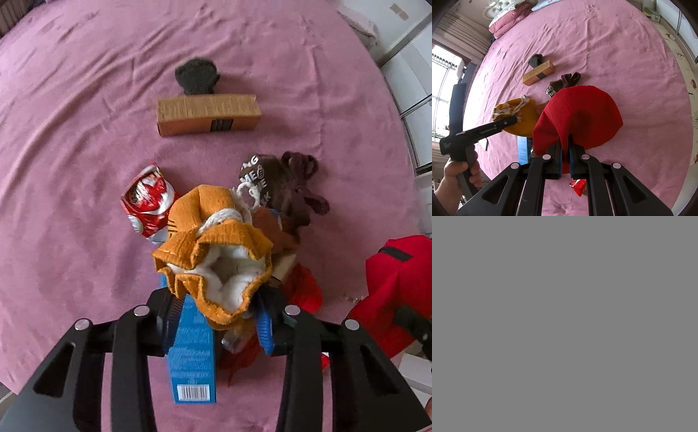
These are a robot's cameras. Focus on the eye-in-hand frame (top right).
In this image, is the small red wrapper at pixel 578,187 over 47 cm away from the camera? Yes or no?
no
In this image, is point 546,116 over 8.5 cm away from the camera? Yes or no?
yes
In this image, is point 576,37 over 20 cm away from the camera? Yes or no?
yes
In this image, is point 633,152 over 34 cm away from the camera? Yes or no?
no
In this image, is point 552,63 over 70 cm away from the camera? Yes or no?
no
In this image, is point 559,183 over 40 cm away from the camera? Yes or no?
no
